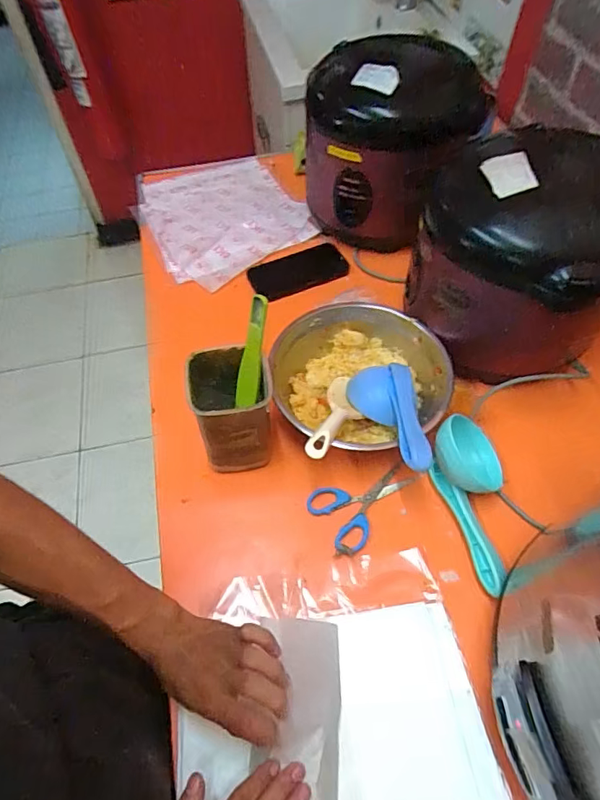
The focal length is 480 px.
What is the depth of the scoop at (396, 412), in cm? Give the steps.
Edge pixels: (389, 363), (417, 471)
Actual size parallel to the image plane ≈ 13.8 cm
Size in pixels = √((417 - 389)² + (471 - 363)²) = 112 px
Distance from the camera = focal length · actual size / size in pixels = 480 · 13.8 / 112 = 59.1 cm
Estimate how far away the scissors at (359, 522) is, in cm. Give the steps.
Edge pixels: (400, 464), (334, 548)
Actual size parallel to the image plane ≈ 13.4 cm
Size in pixels = √((400 - 334)² + (548 - 464)²) = 107 px
Distance from the camera = focal length · actual size / size in pixels = 480 · 13.4 / 107 = 60.1 cm
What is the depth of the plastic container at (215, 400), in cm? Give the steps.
Edge pixels: (221, 347), (239, 471)
Actual size parallel to the image plane ≈ 15.5 cm
Size in pixels = √((239 - 221)² + (471 - 347)²) = 125 px
Distance from the camera = focal length · actual size / size in pixels = 480 · 15.5 / 125 = 59.5 cm
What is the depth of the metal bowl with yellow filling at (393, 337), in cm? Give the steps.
Edge pixels: (269, 374), (454, 374)
Actual size parallel to the image plane ≈ 25.3 cm
Size in pixels = 454 - 269 = 185 px
Distance from the camera = focal length · actual size / size in pixels = 480 · 25.3 / 185 = 65.6 cm
